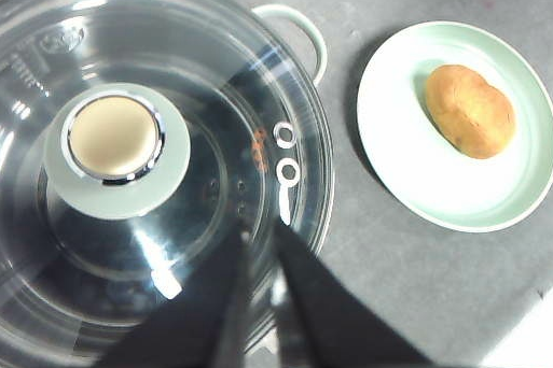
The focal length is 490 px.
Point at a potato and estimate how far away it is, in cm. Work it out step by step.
Location: (473, 114)
Edges: (429, 75), (506, 144)
Apparent size = sqrt((506 - 429)^2 + (144 - 75)^2) = 103 px
Actual size: about 9.2 cm
Distance = focal length * actual size / apparent size = 490 * 9.2 / 103 = 43.8 cm
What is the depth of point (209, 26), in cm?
32.6
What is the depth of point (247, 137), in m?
0.393
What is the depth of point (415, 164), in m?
0.467
